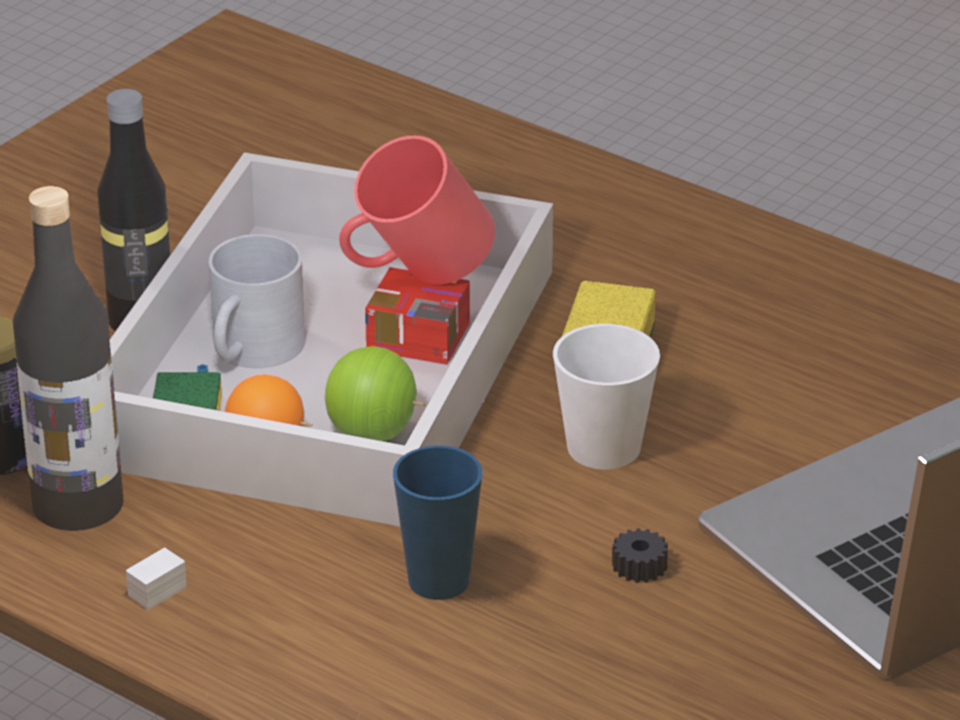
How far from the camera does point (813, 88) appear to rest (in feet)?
15.19

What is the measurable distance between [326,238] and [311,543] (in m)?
0.45

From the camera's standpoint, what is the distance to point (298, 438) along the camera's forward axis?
2570 millimetres

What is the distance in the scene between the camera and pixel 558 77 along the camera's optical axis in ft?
15.28

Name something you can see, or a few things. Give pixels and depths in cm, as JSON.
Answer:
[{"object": "bottle", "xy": [66, 380], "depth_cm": 249.9}, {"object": "mug", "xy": [257, 301], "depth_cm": 272.8}]

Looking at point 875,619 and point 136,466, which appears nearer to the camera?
point 875,619

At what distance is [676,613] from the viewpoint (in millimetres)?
2498

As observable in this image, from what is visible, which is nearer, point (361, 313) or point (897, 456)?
point (897, 456)

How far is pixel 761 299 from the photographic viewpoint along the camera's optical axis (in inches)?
112.66

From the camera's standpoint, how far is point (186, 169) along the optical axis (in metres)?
3.05

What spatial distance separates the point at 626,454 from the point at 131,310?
0.45 m

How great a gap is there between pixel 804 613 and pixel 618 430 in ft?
0.79

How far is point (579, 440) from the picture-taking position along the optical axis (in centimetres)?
264.1

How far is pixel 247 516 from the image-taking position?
2602 mm

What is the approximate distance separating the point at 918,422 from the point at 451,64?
210.5 centimetres

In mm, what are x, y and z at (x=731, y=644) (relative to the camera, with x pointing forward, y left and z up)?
(2467, -198, -224)

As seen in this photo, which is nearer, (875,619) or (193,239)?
(875,619)

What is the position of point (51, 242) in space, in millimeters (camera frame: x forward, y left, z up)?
(2451, 334, 92)
